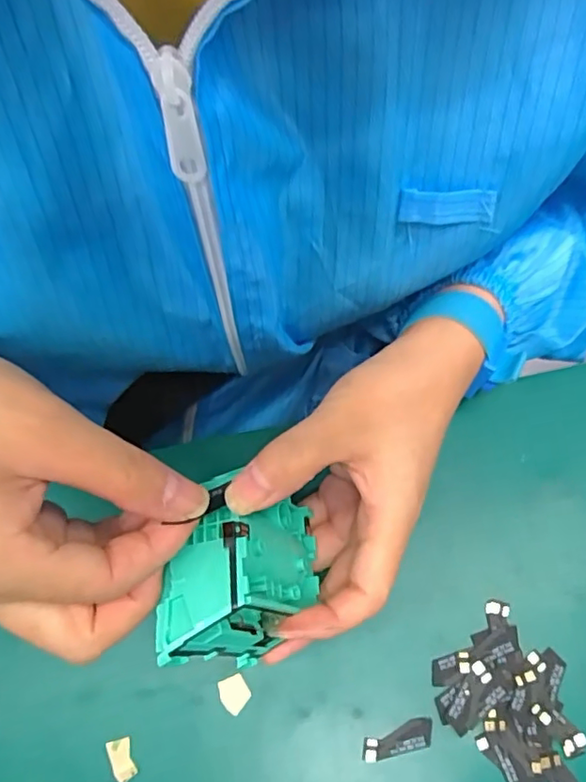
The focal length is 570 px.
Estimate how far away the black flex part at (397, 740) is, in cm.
29.0
